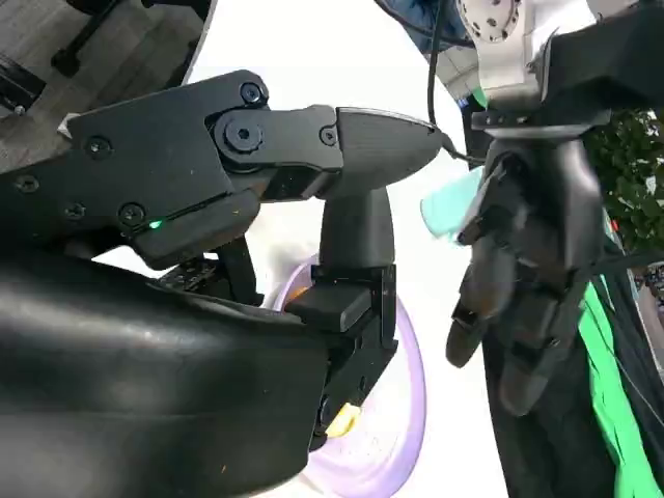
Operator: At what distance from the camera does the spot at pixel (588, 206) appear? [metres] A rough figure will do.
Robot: Approx. 0.16m.
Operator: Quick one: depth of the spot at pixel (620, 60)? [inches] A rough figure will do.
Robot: Approx. 5in.
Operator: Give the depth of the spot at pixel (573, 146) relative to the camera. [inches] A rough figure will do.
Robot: Approx. 6in.
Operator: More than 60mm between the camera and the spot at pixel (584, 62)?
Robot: Yes.
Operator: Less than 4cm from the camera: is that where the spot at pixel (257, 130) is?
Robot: No.
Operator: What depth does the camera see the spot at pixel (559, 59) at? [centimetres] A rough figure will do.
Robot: Approx. 15cm.
